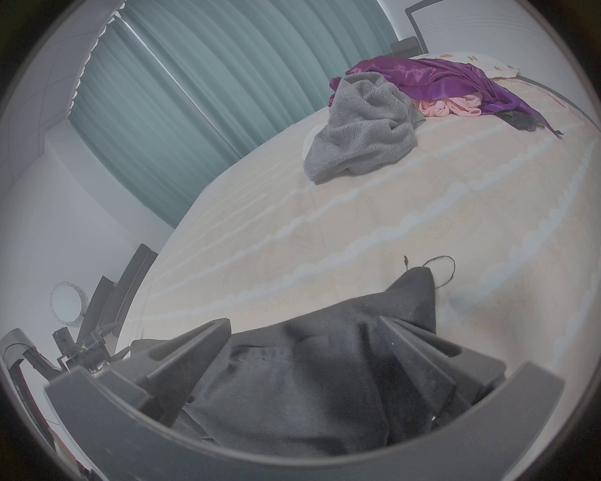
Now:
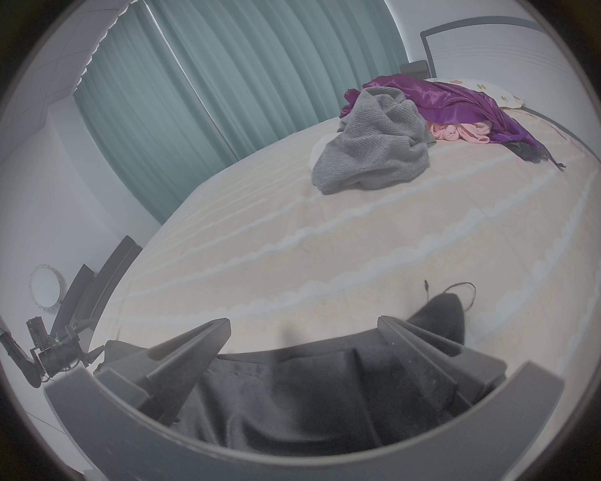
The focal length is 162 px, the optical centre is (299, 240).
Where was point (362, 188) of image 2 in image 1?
[350, 174]
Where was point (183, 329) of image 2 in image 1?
[199, 318]
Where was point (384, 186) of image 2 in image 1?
[371, 170]
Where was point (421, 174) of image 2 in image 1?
[407, 154]
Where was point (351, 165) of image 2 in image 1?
[335, 154]
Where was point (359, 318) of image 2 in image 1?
[343, 293]
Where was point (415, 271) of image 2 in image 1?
[395, 247]
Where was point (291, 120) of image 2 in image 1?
[288, 113]
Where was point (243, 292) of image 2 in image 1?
[248, 280]
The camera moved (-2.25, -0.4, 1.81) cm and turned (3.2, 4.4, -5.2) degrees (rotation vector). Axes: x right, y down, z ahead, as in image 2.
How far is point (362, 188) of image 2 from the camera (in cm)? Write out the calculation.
Match in image 1: (350, 174)
Lens distortion: small
With the camera's turn undone = (350, 174) rotated by (-3.2, -4.4, 5.2) degrees = (341, 190)
Disparity in x = 341 − 362 = -21 px
Pixels from centre = 341 − 299 = 42 px
Depth = (focal length × move right − pixels from centre × move ahead) / disparity = (162 × (-2.25) − 42 × 1.81) / (-21) = (-364.5 − 76.02) / (-21) = -440.52 / (-21) = 21.0 cm
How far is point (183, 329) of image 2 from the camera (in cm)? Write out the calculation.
Match in image 1: (199, 318)
Lens distortion: too large to triangulate
Depth by eye ≈ 16.7 cm
